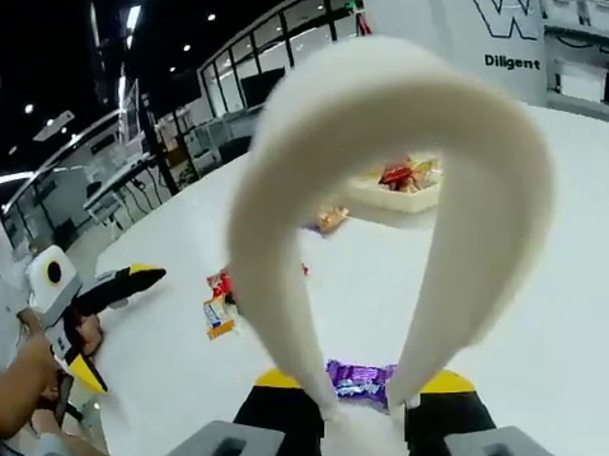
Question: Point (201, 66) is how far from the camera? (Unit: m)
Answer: 4.989

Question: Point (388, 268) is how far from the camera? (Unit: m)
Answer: 0.210

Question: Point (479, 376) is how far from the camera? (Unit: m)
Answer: 0.109

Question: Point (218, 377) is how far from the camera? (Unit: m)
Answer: 0.169

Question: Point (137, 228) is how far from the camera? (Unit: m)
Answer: 0.560

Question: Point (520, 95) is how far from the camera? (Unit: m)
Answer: 1.576

